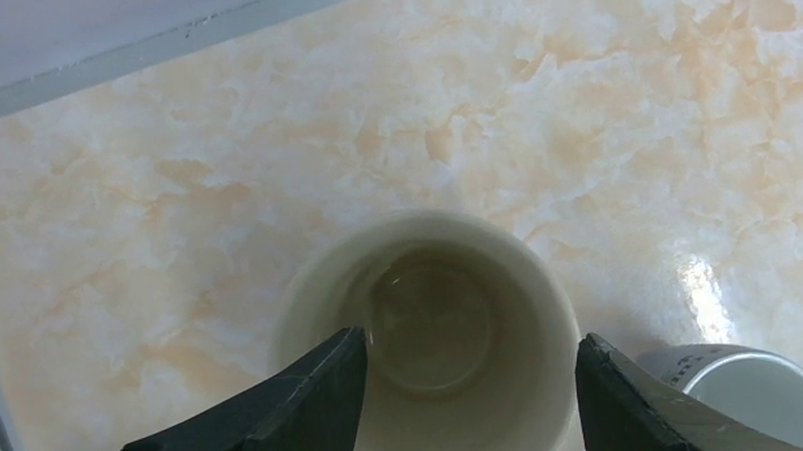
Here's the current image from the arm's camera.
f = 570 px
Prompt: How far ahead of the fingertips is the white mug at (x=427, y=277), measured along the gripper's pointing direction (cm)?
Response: 11.0 cm

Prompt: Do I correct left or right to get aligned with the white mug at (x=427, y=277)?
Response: Left

